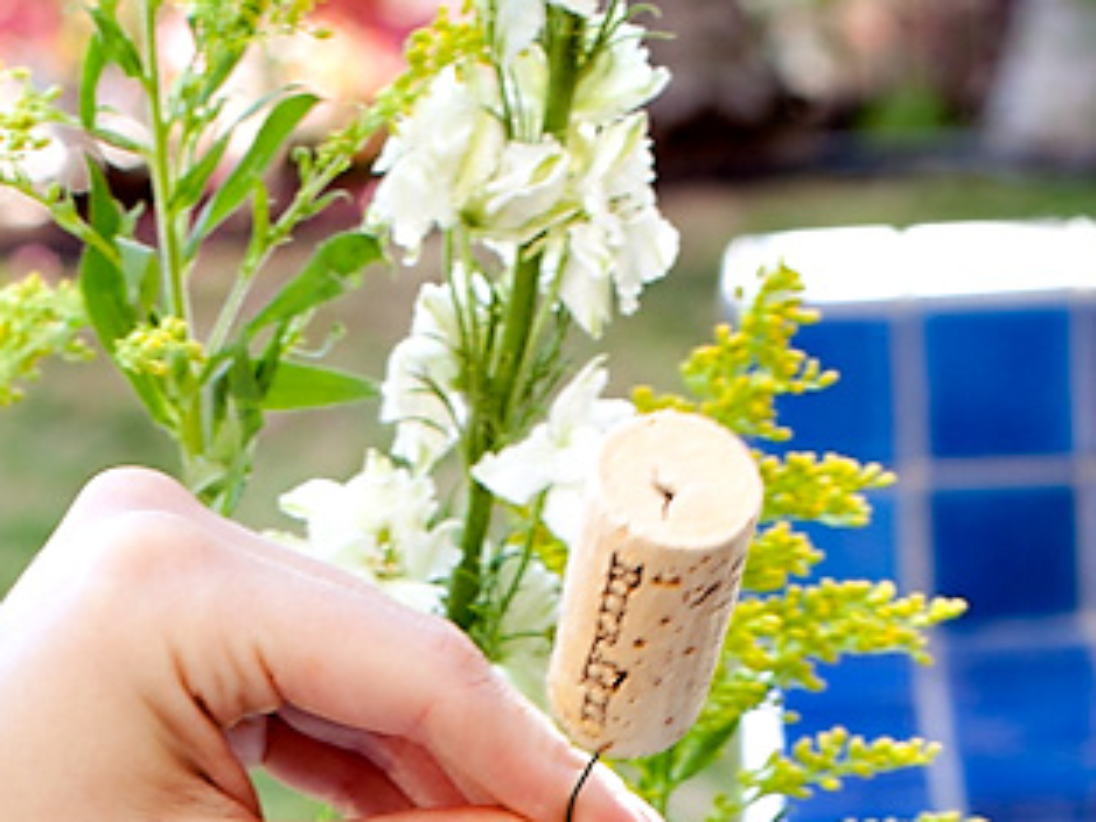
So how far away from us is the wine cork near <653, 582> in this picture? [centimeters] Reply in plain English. The depth of the wine cork near <653, 582> is 55.1 cm.
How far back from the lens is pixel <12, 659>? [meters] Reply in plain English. Seen from the camera, pixel <12, 659> lies at a depth of 0.578 m.
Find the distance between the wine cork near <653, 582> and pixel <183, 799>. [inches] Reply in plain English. The direct distance between the wine cork near <653, 582> and pixel <183, 799> works out to 3.1 in.
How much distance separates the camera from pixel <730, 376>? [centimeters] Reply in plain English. The camera sees pixel <730, 376> at a depth of 61.0 cm.
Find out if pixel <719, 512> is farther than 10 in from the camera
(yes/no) yes
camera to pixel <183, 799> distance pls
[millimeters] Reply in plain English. The distance between the lens and pixel <183, 799> is 585 mm.
